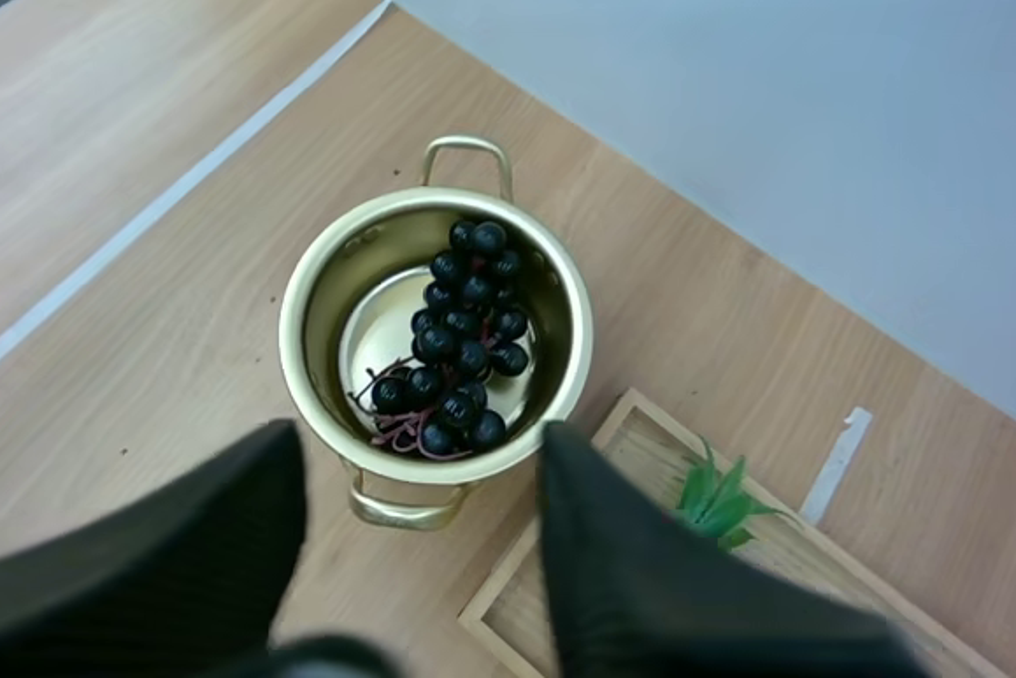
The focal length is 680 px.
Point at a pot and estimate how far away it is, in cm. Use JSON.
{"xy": [350, 301], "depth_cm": 42.0}
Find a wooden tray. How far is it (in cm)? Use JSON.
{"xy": [643, 441], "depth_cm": 40.6}
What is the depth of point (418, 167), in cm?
48.1
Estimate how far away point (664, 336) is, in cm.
44.4
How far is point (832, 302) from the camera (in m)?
0.461
